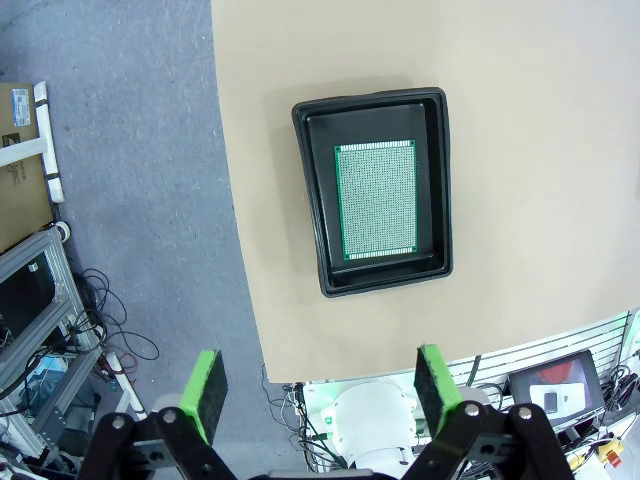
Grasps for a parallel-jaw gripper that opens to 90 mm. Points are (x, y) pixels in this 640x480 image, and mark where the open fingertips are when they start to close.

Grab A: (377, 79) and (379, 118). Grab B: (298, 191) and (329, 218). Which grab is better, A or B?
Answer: A

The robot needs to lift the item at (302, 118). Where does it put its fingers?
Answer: [[293, 200], [333, 197]]

